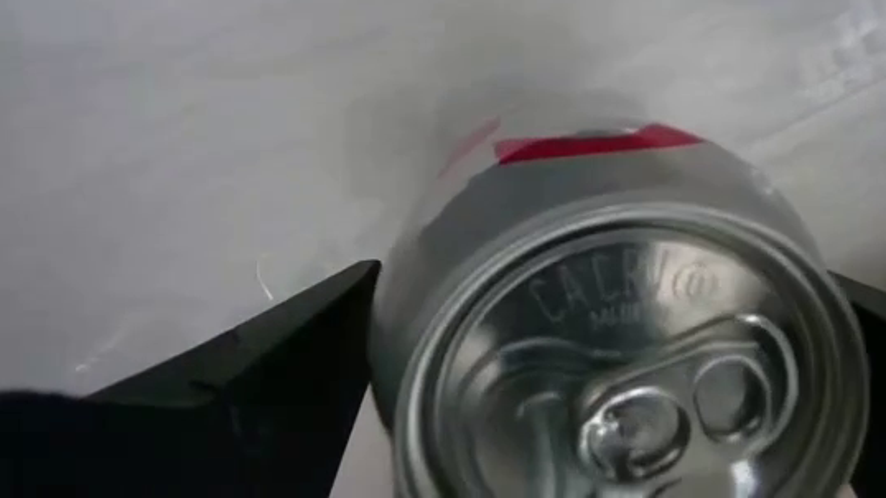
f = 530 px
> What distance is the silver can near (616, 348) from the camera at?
approx. 6.6 cm
